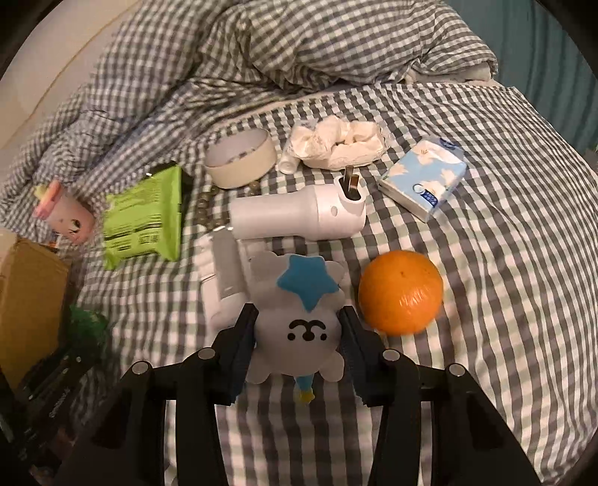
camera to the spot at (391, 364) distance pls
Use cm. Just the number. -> 6.8
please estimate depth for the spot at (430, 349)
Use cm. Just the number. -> 12.6
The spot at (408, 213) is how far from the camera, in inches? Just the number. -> 6.9
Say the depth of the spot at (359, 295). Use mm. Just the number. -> 142
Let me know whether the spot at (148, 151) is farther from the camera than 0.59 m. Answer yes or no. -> no
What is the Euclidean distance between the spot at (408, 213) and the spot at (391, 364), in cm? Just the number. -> 14.0
